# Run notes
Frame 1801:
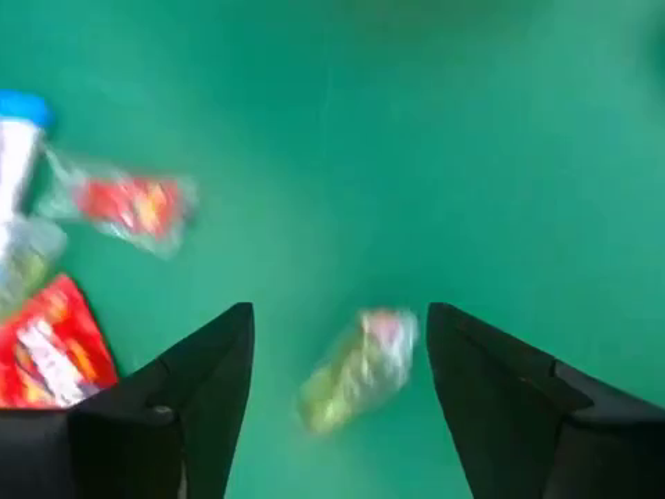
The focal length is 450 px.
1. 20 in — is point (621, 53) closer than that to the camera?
Yep
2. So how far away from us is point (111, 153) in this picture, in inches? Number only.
8.4
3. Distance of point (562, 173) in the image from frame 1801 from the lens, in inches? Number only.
7.6
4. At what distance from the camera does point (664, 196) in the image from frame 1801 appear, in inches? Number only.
7.5
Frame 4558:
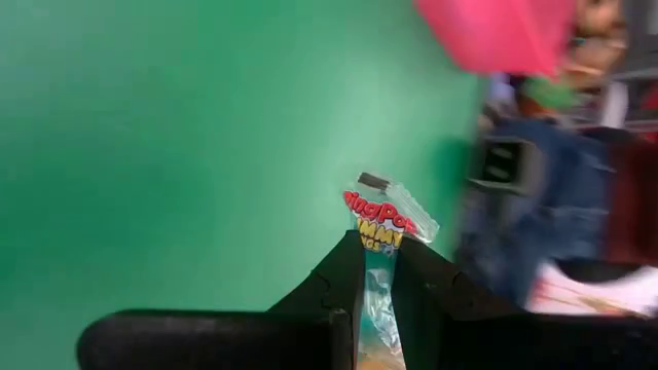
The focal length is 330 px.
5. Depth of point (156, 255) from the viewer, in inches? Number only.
5.3
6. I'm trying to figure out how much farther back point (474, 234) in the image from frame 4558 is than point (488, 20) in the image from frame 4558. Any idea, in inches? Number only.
3.3
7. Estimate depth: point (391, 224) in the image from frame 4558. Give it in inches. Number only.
4.0
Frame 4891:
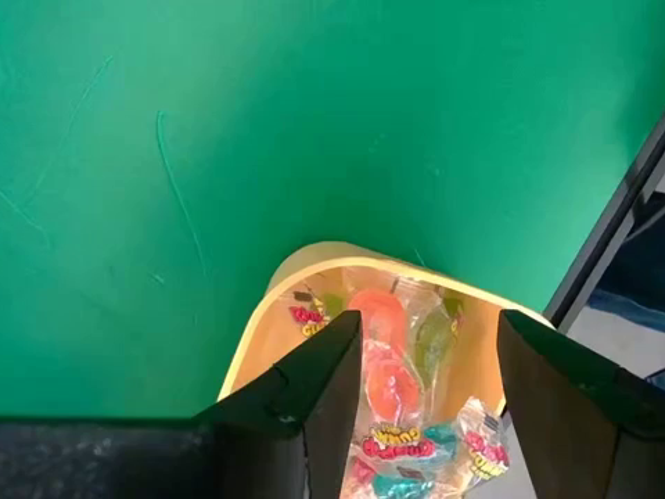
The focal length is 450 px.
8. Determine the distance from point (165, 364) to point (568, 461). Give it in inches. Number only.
6.2
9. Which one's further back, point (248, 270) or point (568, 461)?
point (248, 270)
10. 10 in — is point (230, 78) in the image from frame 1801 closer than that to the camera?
Yep
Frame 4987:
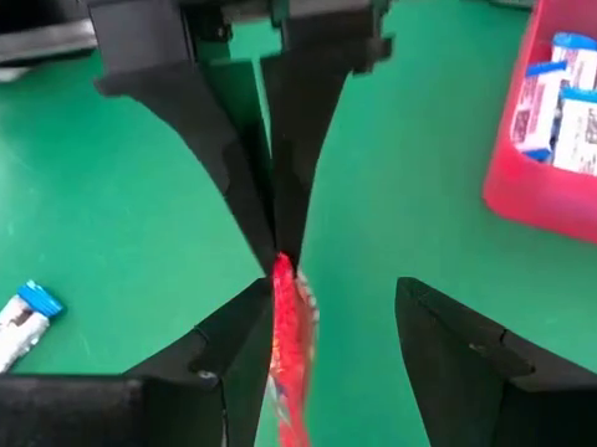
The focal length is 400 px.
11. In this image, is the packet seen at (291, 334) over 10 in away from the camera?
Nope
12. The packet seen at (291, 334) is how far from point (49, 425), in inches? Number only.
4.1
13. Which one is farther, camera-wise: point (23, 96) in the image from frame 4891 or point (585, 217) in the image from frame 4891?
point (585, 217) in the image from frame 4891
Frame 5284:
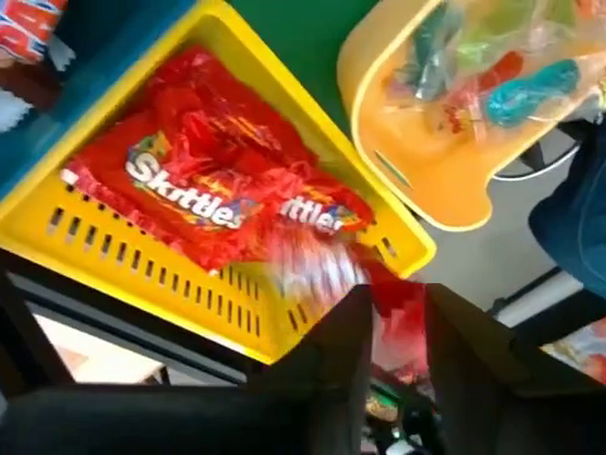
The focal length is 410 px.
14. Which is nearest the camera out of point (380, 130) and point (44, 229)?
point (44, 229)
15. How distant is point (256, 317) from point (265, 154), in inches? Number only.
4.0
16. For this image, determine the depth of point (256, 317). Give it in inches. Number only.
9.7
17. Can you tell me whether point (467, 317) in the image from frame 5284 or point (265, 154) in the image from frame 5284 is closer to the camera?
point (467, 317) in the image from frame 5284
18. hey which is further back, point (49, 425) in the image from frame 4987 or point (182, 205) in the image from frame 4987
point (182, 205) in the image from frame 4987
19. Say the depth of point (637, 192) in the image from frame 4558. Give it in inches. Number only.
26.6
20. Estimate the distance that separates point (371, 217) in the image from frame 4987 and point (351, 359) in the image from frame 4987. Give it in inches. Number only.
3.7
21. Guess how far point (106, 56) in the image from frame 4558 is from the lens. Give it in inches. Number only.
4.6
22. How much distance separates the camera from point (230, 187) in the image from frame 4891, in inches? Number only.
6.7
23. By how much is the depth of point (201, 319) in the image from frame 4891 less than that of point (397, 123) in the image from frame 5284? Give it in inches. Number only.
1.4
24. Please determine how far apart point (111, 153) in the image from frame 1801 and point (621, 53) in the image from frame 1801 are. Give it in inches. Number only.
9.2
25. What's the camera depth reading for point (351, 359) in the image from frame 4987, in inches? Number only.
9.1
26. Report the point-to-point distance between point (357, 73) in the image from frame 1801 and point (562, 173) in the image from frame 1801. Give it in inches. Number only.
3.8
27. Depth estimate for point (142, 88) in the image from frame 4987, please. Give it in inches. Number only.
3.8
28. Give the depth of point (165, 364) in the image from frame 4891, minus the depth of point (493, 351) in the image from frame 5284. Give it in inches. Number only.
4.8
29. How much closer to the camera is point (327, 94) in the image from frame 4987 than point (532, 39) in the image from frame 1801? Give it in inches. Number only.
4.1
